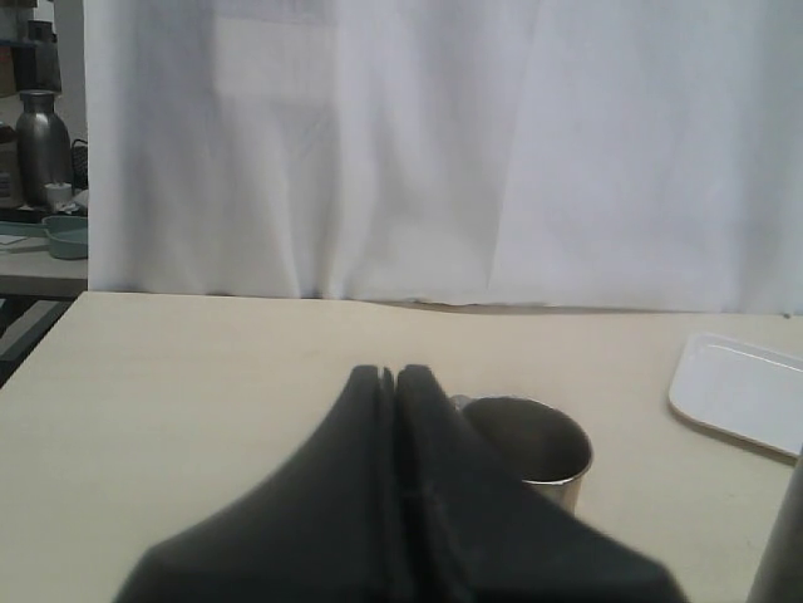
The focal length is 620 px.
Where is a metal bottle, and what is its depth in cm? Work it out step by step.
Position in the image: (45, 163)
Edge pixels: (39, 91), (47, 182)
Size in pixels = √((47 - 39)² + (182 - 91)²) = 91 px
True size ≈ 15.4 cm
Depth = focal length × true size / size in pixels = 620 × 15.4 / 91 = 104.9 cm
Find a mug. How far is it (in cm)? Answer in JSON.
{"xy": [540, 440], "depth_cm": 40.8}
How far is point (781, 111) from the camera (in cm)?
68.8
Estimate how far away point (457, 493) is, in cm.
7.2
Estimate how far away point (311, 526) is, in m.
0.062
